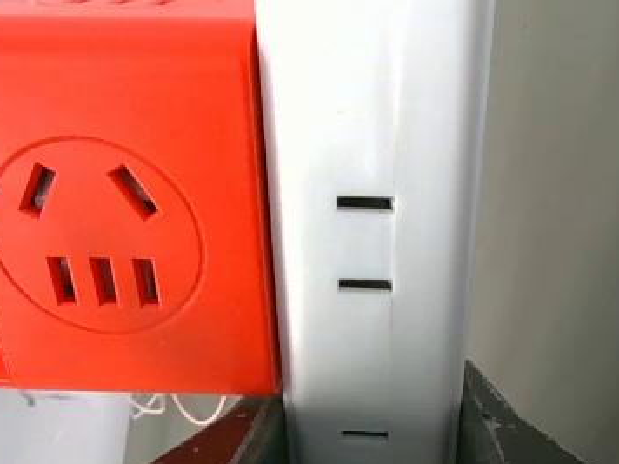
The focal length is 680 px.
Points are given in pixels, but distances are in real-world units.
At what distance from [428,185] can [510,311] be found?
170 millimetres

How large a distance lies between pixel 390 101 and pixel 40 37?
0.162ft

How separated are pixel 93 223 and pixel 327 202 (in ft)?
0.120

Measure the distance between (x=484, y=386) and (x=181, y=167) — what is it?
68 millimetres

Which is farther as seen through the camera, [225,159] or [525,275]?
[525,275]

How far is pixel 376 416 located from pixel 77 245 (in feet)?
0.181

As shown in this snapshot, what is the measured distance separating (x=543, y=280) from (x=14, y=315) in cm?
18.0

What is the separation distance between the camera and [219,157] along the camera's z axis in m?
0.102

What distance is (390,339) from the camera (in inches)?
4.25

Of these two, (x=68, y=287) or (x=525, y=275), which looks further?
(x=525, y=275)

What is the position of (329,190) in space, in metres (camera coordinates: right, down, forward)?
(0.003, -0.006, 0.100)

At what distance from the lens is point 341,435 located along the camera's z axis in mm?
116

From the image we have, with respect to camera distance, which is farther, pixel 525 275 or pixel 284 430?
pixel 525 275

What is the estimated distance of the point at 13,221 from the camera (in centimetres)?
11.0

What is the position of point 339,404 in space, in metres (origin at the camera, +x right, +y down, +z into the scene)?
(0.005, 0.029, 0.114)

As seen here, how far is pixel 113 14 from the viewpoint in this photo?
10.4 cm

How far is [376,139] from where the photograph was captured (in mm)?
96

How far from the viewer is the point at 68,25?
102 mm

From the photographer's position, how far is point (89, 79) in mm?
100

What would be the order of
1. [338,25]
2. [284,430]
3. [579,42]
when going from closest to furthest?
[338,25] → [284,430] → [579,42]

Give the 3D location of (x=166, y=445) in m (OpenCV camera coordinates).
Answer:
(-0.144, 0.216, 0.694)

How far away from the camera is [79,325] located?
116mm

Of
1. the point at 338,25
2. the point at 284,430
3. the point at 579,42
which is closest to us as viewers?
the point at 338,25
